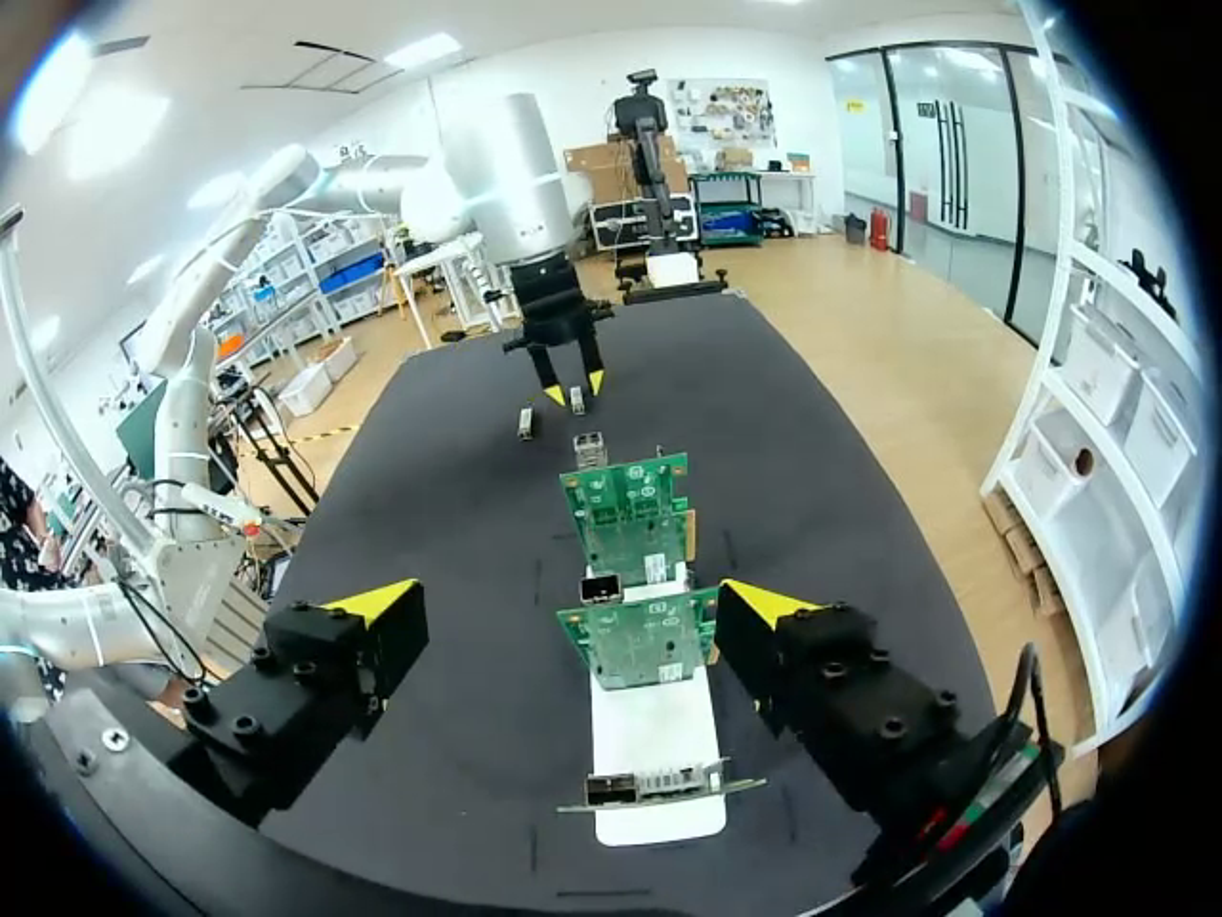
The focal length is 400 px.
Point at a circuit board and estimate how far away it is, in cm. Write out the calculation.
Location: (631, 516)
Endpoints: (579, 533), (689, 515)
Size in pixels = sqrt((689 - 579)^2 + (533 - 515)^2) = 111 px
Real size ≈ 6.4 cm
Distance = focal length * real size / size in pixels = 400 * 6.4 / 111 = 23.1 cm
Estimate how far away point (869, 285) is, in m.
2.279
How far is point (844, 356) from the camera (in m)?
1.696
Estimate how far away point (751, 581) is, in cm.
28.1
